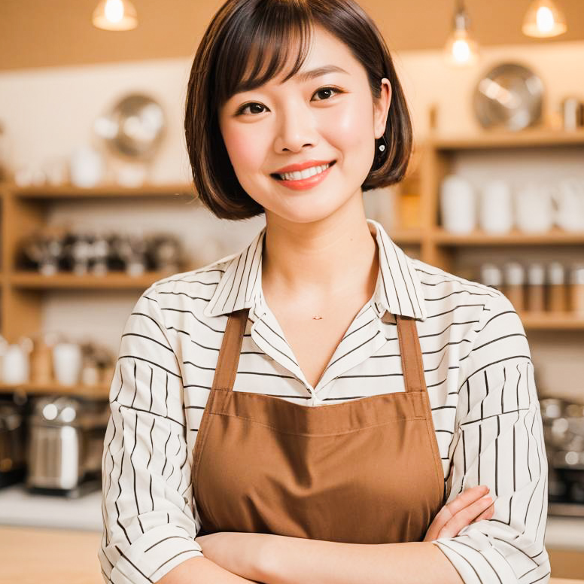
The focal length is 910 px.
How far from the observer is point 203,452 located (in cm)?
128

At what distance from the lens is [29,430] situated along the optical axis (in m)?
3.75

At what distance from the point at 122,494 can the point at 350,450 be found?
0.32 metres

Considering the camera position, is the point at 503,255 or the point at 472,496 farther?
the point at 503,255

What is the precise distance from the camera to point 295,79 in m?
1.25

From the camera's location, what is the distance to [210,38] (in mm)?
1288

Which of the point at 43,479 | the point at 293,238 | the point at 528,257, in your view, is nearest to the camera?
the point at 293,238

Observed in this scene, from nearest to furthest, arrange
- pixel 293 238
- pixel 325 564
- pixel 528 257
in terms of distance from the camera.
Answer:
pixel 325 564 < pixel 293 238 < pixel 528 257

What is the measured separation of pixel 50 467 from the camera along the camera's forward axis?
3.55 meters

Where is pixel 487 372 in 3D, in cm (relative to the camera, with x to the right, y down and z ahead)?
(27, 11, 123)

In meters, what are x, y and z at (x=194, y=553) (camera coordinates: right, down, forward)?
(-0.13, 0.35, 1.21)

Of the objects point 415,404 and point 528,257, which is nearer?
point 415,404

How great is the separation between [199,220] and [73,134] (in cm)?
84

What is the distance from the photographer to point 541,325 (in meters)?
3.81

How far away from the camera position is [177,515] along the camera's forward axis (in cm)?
125

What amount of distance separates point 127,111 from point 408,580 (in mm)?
3801

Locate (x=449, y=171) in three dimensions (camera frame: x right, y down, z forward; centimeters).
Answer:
(74, -56, 426)

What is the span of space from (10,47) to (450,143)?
2.48 m

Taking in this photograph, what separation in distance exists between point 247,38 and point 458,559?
75 centimetres

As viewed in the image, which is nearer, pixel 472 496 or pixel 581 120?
pixel 472 496

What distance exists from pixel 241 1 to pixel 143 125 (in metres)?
3.41

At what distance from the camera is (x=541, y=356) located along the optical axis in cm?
416

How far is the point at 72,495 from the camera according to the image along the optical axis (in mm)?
3517
